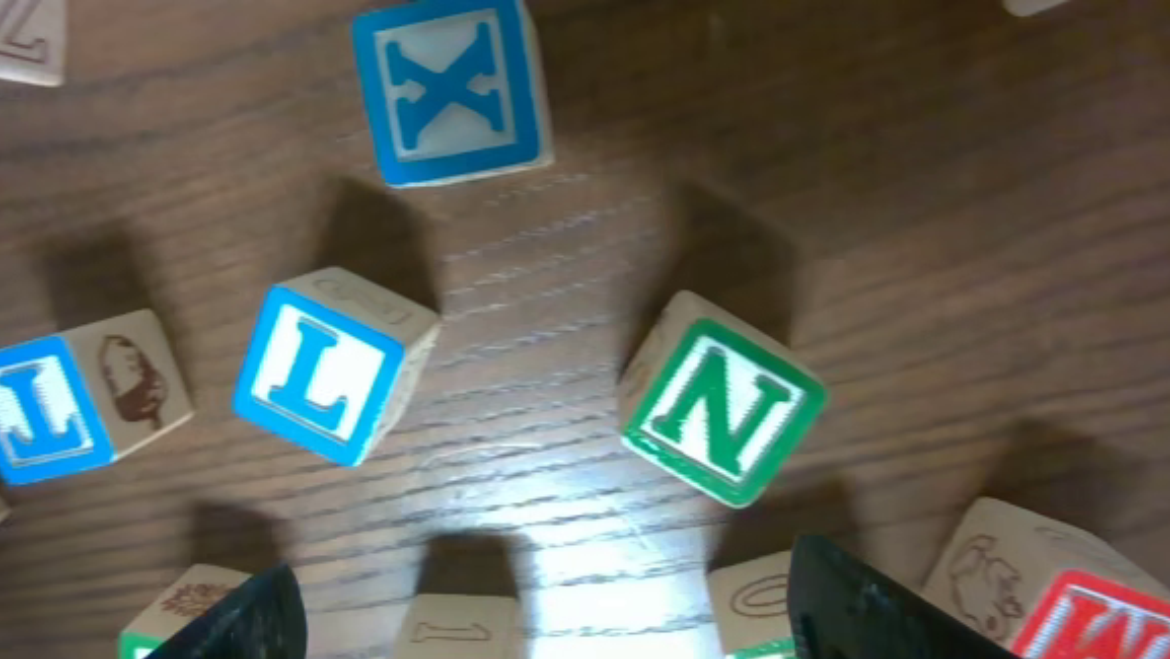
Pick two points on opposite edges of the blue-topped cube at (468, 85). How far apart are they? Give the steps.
Physical span ~ 3.2 cm
Opposite edges: (366, 104), (540, 73)
Span in pixels = sqrt((540 - 366)**2 + (104 - 73)**2) = 177 px
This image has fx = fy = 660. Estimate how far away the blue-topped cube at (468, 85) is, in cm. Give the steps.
Distance = focal length * physical span / span in pixels = 660 * 3.2 / 177 = 11.9 cm
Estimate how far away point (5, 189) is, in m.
0.163
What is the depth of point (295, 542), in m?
0.179
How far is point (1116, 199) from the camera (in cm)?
13.5
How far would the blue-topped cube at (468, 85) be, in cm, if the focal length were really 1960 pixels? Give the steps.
Distance = focal length * physical span / span in pixels = 1960 * 3.2 / 177 = 35.4 cm
